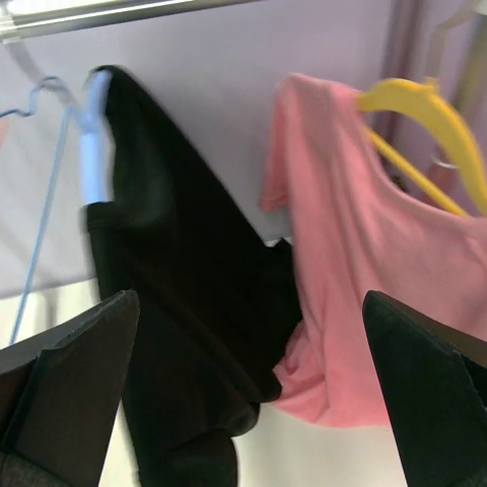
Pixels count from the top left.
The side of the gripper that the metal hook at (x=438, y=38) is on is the right.
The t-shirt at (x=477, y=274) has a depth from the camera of 251 millimetres.
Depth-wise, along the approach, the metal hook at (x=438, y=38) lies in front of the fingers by 333 millimetres.
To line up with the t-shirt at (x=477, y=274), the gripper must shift right.
